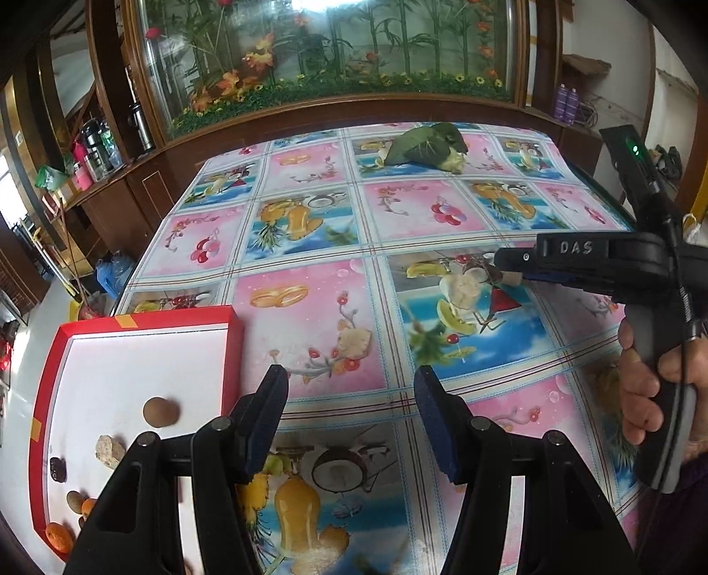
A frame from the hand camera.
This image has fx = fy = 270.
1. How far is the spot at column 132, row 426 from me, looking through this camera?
0.152 metres
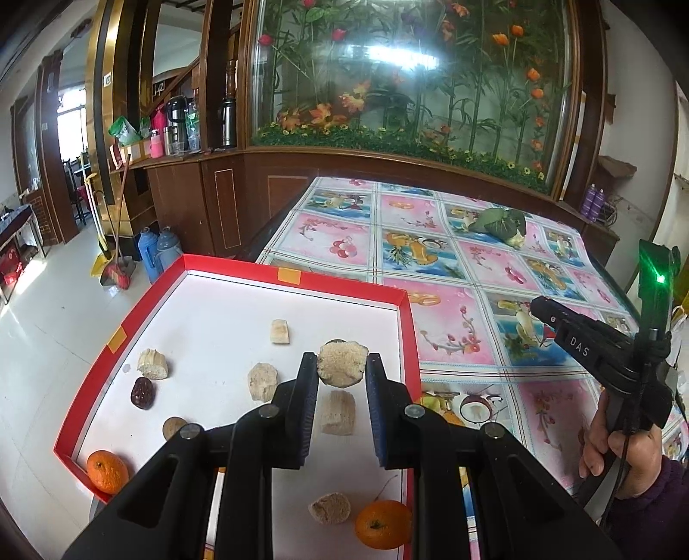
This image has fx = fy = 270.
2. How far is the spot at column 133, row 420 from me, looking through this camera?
0.144 metres
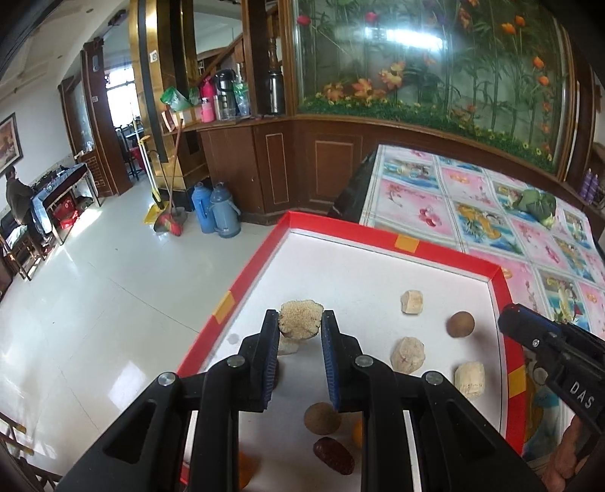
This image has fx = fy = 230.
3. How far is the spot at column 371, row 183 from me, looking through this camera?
0.386 metres
